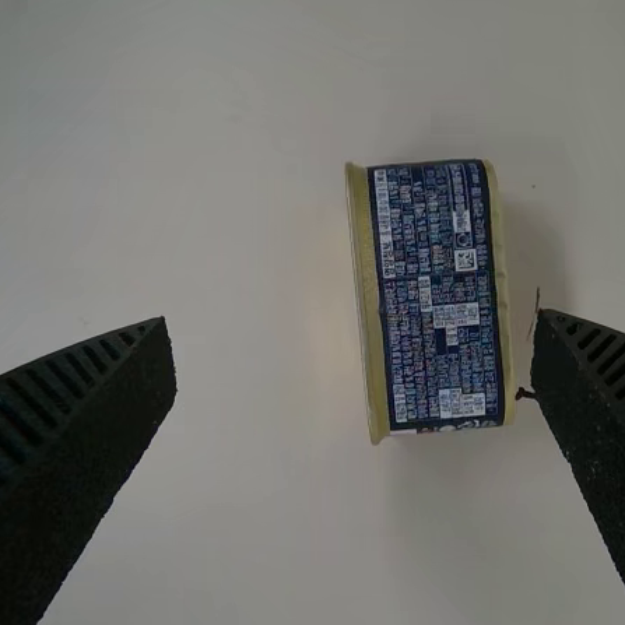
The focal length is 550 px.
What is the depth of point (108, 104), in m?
0.250
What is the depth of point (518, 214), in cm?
23.6
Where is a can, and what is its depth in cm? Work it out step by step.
Location: (436, 294)
Endpoints: (420, 163), (444, 427)
Span in the image = sqrt((444 - 420)^2 + (427 - 163)^2) = 265 px
Actual span ≈ 9.2 cm
Distance = focal length * actual span / span in the image = 550 * 9.2 / 265 = 19.1 cm
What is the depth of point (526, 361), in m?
0.238
